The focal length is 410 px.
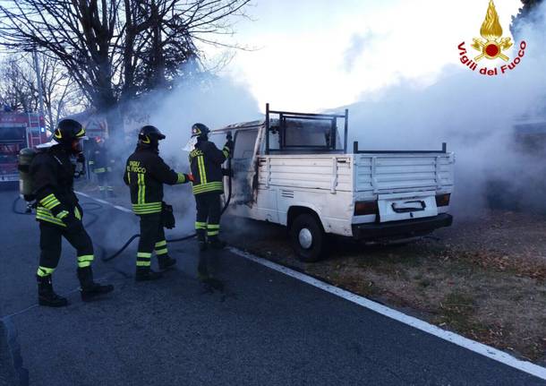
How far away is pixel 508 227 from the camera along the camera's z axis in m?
6.22

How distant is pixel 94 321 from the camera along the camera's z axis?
12.1 feet

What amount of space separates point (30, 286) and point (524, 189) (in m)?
7.33

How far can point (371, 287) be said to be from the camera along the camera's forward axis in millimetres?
4281

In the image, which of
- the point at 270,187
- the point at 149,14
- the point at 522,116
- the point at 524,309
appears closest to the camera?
the point at 524,309

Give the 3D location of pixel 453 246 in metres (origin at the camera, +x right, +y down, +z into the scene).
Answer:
(2.40, 0.71, 5.46)

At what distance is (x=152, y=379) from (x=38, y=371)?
2.85 feet

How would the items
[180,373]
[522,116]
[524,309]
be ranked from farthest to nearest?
[522,116] → [524,309] → [180,373]

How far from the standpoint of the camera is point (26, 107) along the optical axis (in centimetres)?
3416

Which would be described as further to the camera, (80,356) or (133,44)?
(133,44)

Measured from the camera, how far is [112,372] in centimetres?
285

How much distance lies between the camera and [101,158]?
12.2m

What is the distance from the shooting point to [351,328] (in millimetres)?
3404

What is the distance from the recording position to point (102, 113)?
1259 cm

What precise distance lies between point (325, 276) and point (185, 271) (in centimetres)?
170

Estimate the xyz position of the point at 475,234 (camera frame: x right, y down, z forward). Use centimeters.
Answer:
(295, 60, 598)

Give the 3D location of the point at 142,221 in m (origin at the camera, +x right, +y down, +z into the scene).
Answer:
(-1.53, 0.34, 4.84)

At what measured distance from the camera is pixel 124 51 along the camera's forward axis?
38.1ft

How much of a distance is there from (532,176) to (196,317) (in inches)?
230

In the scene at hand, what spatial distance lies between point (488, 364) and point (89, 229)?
701cm

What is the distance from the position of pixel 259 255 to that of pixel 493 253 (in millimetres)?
2958

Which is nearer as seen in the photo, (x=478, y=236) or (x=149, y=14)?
(x=478, y=236)

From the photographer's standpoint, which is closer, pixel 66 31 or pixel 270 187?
pixel 270 187
